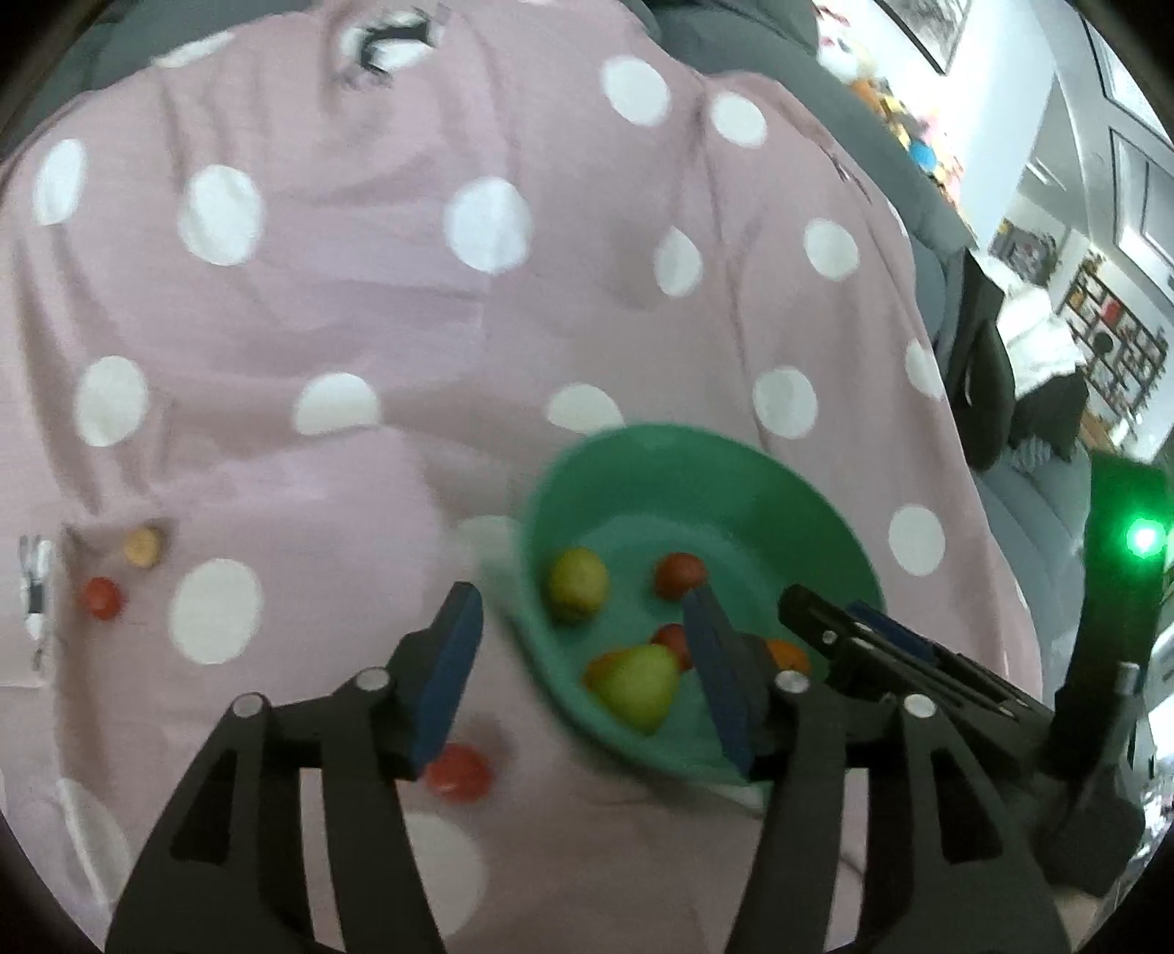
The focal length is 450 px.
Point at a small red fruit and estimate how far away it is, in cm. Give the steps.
Position in the image: (679, 571)
Endpoints: (654, 590), (700, 559)
Apparent size = sqrt((700 - 654)**2 + (590 - 559)**2) = 55 px
Actual size ~ 3.3 cm
Distance from the camera = focal length * actual size / apparent size = 450 * 3.3 / 55 = 27.0 cm
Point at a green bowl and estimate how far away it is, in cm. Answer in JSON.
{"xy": [646, 492], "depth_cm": 28.8}
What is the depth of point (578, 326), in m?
0.382
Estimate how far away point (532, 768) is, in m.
0.170
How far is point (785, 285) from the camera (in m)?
0.395
